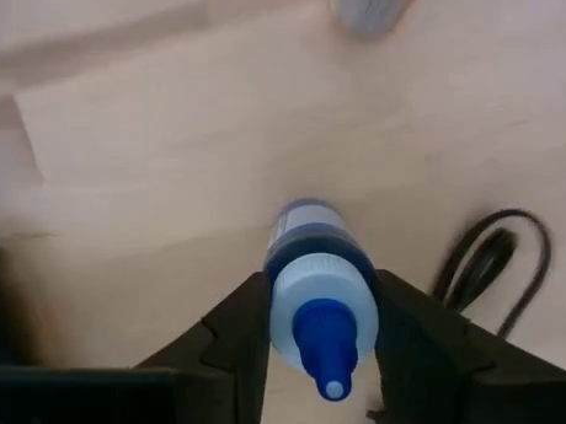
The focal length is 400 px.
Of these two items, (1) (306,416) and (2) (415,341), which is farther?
(1) (306,416)

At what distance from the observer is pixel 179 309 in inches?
8.24

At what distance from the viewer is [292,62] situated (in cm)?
18.8

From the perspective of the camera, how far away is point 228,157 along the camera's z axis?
197 millimetres

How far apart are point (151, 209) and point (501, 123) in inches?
6.95

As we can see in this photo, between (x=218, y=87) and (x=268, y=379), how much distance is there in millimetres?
153

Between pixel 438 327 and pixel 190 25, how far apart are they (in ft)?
0.562

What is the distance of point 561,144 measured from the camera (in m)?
0.196

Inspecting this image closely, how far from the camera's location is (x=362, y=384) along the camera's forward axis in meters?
0.083

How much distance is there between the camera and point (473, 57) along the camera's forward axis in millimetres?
188

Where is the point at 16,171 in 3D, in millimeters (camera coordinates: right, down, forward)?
(-136, -21, 198)

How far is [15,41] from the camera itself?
0.185 metres

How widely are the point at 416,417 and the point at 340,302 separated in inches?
1.17

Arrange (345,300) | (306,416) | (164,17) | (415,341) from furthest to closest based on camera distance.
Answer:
(306,416)
(164,17)
(345,300)
(415,341)

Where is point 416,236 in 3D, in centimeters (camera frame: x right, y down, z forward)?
(6.7, 1.3, 20.3)

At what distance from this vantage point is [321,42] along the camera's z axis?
7.35 inches

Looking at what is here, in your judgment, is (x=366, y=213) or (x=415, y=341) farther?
(x=366, y=213)

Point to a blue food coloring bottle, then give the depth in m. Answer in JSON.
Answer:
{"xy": [319, 289], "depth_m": 0.088}
